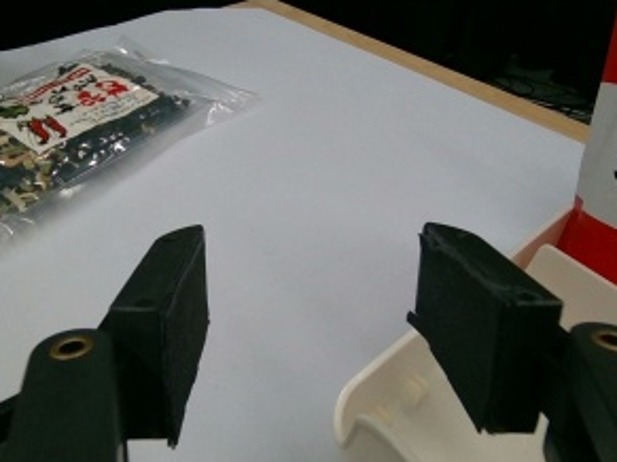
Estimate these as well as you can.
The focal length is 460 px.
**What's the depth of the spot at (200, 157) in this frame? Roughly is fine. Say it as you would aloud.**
Three hundred fifty-nine millimetres

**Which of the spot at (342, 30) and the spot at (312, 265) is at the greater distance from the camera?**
The spot at (342, 30)

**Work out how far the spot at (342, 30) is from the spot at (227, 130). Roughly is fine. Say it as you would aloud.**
Three hundred four millimetres

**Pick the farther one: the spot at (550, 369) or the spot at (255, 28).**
The spot at (255, 28)

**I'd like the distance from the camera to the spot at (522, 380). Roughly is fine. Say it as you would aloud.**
Seventy-six millimetres

